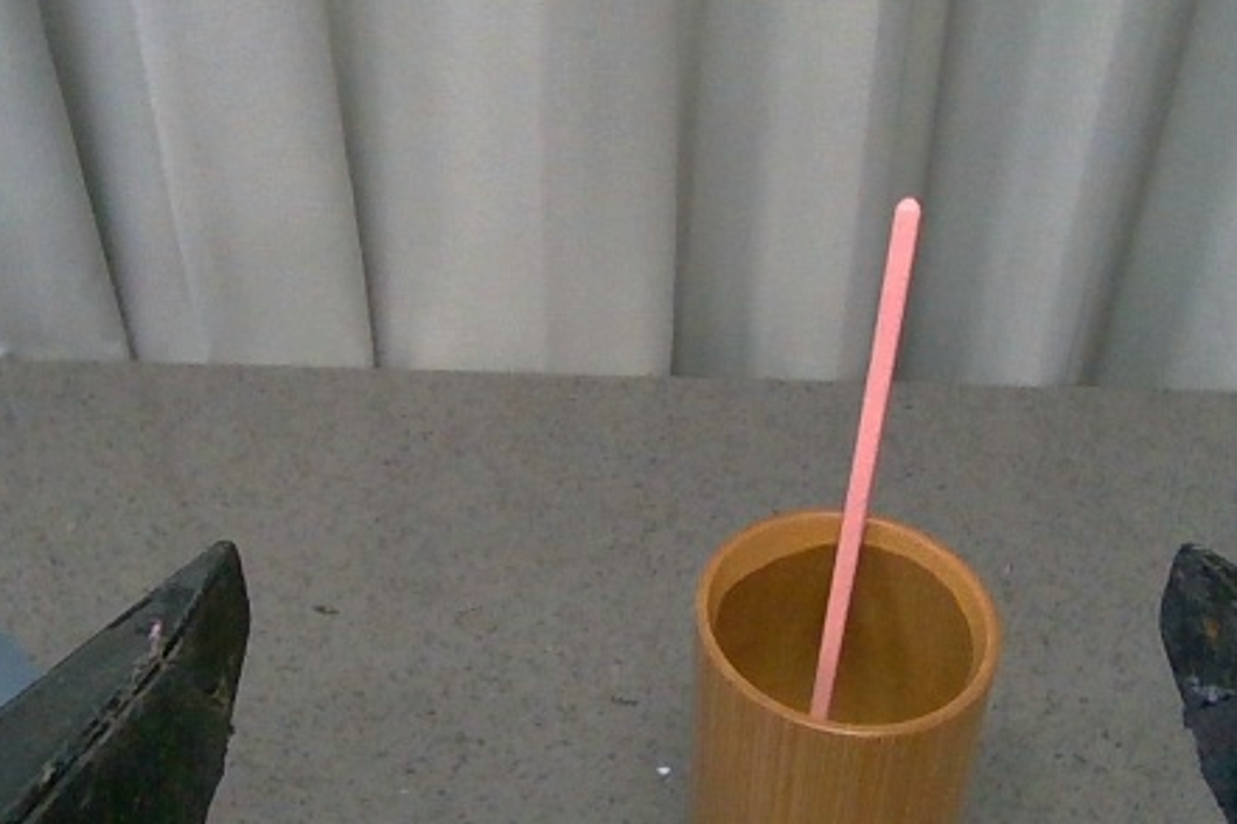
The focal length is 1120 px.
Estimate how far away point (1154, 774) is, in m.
0.406
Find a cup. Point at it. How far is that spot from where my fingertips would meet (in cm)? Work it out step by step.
Where the fingertips would meet: pixel (678, 573), depth ~ 10.0 cm
Cup: pixel (823, 819), depth ~ 28.7 cm
Forward = object depth - fingertip depth = 28.7 - 10.0 = 18.7 cm
Right of the fingertips ~ 5.2 cm
Down from the fingertips ~ 10.6 cm
Distance = sqrt(forward**2 + right**2 + down**2) = sqrt(18.7**2 + 5.2**2 + 10.6**2) = 22.1 cm
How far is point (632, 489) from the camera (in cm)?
54.5
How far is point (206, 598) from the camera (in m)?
0.089
